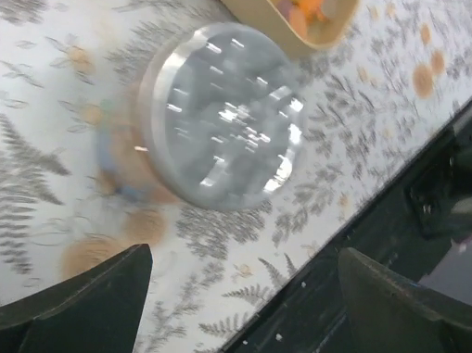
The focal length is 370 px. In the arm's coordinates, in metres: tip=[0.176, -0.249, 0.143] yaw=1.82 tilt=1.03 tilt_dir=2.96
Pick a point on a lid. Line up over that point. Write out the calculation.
Lid: pixel (222, 116)
Going straight down, the gripper lands at: (144, 239)
Error right in the image ≈ 0.003 m
Error up in the image ≈ 0.063 m
Image right, in the arm's axes = (cos(yaw), sin(yaw)) = (cos(1.82), sin(1.82)) = (-0.247, 0.969)
Image up, in the arm's axes = (-sin(yaw), cos(yaw)) = (-0.969, -0.247)
Move = error right * image right + error up * image up = 0.003 * (-0.247, 0.969) + 0.063 * (-0.969, -0.247) = (-0.062, -0.013) m
New position = tip + move = (0.176, -0.249) + (-0.062, -0.013) = (0.114, -0.262) m
Length of the move = sqrt((-0.062)^2 + (-0.013)^2) = 0.063 m
Lined up to begin with (within 0.02 m)? 0.063 >= 0.02, so no
